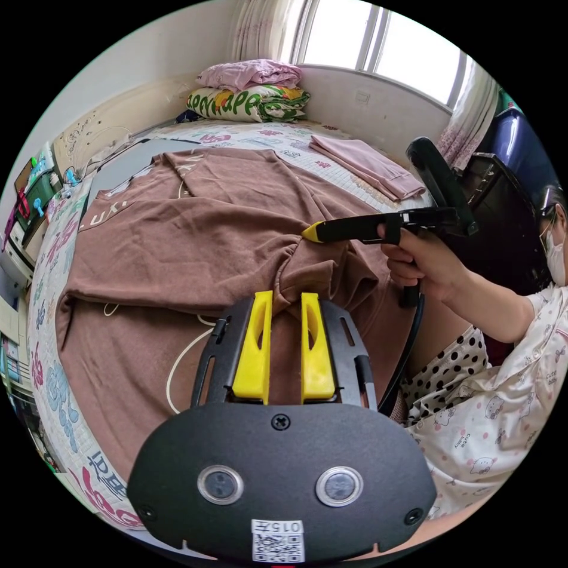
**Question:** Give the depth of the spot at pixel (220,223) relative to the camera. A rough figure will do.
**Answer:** 336 mm

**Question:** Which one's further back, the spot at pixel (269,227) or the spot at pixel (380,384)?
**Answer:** the spot at pixel (269,227)

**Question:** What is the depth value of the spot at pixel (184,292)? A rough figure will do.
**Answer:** 249 mm

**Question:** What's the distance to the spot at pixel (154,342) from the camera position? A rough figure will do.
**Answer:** 221 mm

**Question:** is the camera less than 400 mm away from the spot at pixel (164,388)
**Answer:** yes

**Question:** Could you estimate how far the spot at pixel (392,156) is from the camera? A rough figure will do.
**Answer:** 1174 mm

